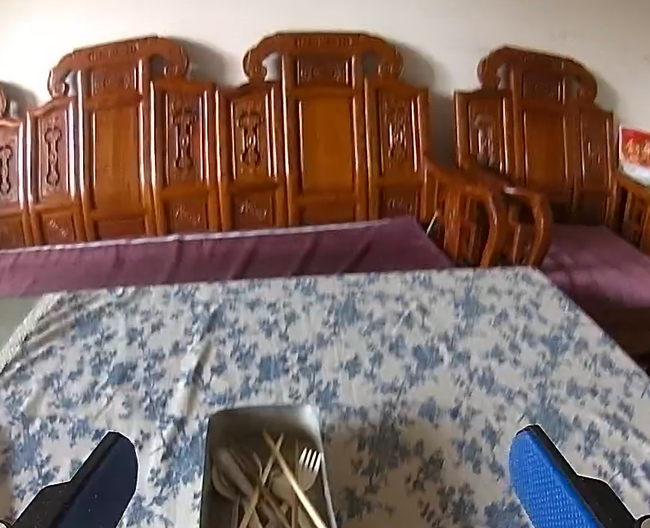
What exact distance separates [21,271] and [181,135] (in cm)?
67.8

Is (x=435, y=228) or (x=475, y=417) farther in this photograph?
(x=435, y=228)

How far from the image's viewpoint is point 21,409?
53.6cm

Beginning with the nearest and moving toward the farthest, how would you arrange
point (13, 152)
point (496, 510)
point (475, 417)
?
point (496, 510), point (475, 417), point (13, 152)

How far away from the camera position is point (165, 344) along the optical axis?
701 millimetres

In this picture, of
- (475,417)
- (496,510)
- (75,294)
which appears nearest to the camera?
(496,510)

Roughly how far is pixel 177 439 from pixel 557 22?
1.822 metres

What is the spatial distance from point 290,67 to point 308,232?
21.58 inches

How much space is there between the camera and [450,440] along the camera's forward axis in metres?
0.515

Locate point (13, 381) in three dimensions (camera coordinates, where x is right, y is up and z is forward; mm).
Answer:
(-489, -174, 592)

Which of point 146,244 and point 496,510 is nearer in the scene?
point 496,510

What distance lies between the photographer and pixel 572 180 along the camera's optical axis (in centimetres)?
157.1

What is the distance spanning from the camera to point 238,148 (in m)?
1.460

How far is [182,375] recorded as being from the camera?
627 mm

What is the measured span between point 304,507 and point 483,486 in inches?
7.80

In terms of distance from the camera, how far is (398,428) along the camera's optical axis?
0.537 metres

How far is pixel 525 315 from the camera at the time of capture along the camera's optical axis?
0.784 m

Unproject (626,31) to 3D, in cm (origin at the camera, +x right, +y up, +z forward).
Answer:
(124.4, 100.2, 145.9)

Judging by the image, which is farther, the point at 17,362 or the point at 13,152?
the point at 13,152

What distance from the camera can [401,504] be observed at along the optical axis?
432mm

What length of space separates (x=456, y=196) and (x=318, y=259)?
1.371ft

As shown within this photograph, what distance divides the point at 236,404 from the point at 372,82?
1.204m

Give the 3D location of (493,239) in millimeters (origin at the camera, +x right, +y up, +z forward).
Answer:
(385, 61, 1015)
